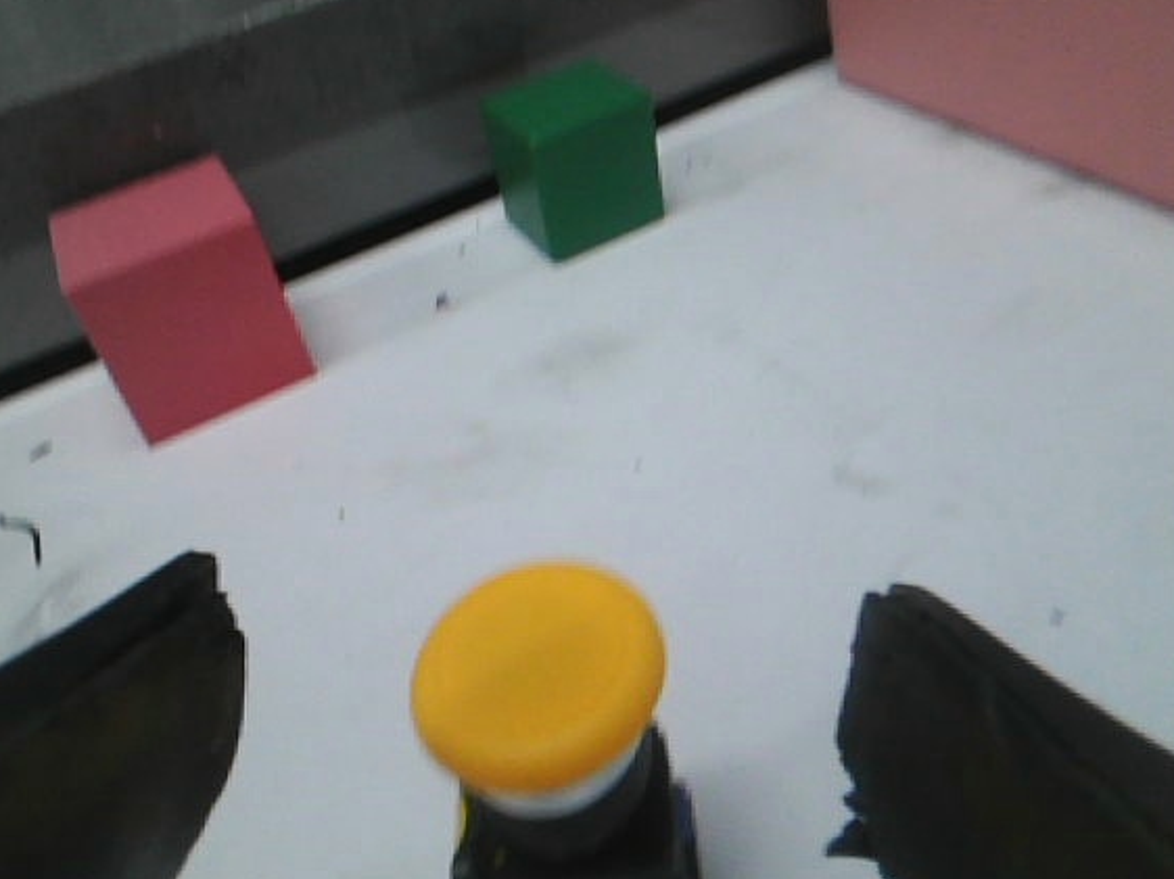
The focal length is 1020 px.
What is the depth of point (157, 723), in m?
0.092
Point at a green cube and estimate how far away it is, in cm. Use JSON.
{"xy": [569, 130], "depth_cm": 35.6}
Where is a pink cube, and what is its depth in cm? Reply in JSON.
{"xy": [166, 266], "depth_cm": 31.4}
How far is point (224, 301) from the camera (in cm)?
32.7
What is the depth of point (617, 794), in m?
0.151
